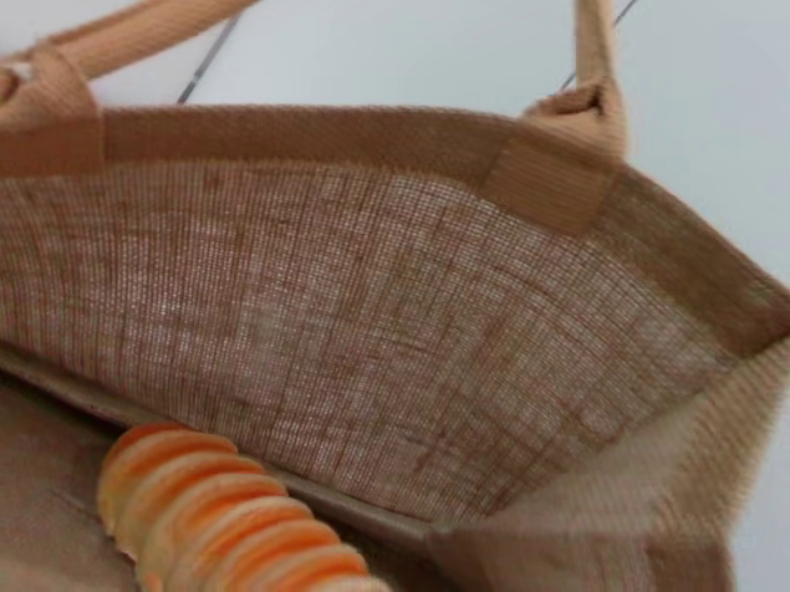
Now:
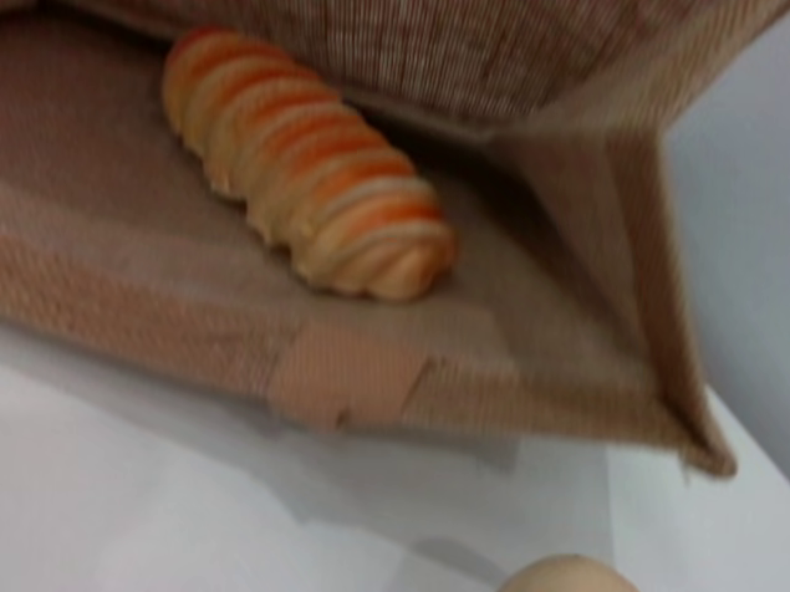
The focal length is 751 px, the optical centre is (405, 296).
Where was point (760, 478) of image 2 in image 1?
out of view
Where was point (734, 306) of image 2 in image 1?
out of view
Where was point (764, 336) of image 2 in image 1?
out of view
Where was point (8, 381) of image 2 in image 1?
out of view
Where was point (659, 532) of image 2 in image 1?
out of view
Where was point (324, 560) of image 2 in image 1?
out of view
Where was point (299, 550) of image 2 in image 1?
out of view
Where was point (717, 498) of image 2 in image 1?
out of view
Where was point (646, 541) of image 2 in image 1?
out of view
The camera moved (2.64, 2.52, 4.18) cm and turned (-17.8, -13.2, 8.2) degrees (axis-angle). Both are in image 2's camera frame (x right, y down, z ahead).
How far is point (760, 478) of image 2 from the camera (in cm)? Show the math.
Same point in image 1: out of view, so can't triangulate
Depth by eye ~ 28.8 cm
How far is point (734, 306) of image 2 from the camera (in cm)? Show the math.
Same point in image 1: out of view, so can't triangulate
Depth by eye ~ 37.6 cm
